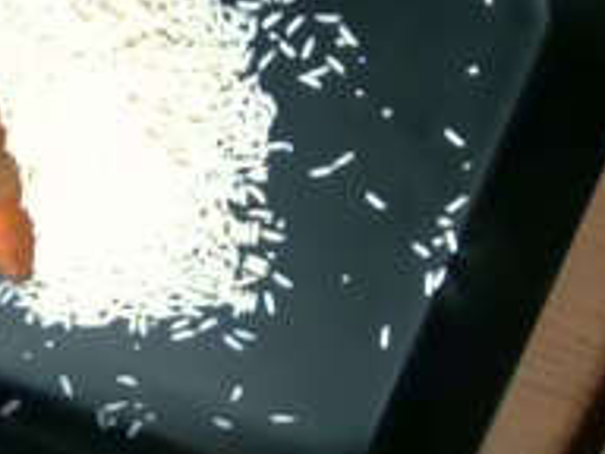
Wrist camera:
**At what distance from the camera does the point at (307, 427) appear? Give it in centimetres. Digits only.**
29.5

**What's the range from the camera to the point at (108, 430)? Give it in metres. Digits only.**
0.284

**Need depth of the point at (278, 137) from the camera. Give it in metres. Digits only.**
0.276

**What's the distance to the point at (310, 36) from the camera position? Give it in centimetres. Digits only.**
27.3

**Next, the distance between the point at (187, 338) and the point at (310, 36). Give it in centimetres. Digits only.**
8.9

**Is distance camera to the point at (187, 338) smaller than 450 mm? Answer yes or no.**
Yes.

